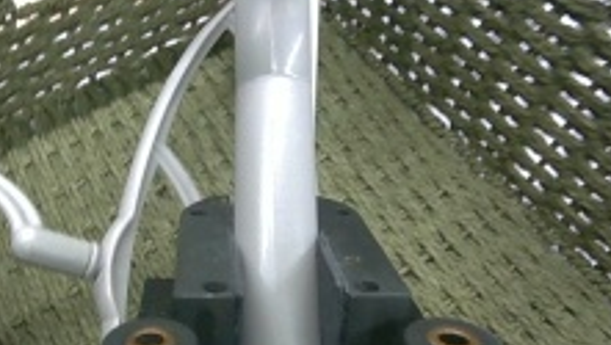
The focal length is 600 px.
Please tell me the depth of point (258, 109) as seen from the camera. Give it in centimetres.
11
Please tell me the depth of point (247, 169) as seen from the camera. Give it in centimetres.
10
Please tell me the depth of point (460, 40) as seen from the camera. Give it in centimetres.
29
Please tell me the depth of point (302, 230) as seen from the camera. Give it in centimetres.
10
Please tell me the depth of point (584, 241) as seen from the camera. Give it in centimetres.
28
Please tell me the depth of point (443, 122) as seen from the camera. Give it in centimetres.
33
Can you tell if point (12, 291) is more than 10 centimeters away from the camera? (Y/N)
Y.
